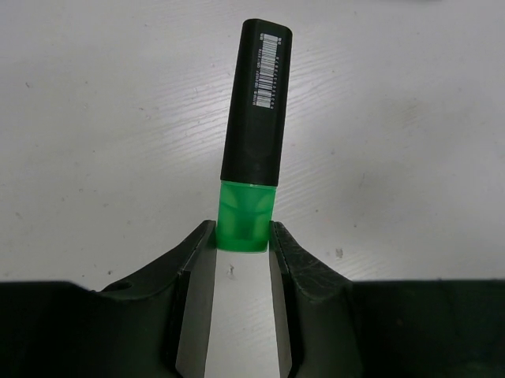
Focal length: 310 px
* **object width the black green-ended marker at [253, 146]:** 1 inch
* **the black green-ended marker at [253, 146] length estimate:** 4 inches
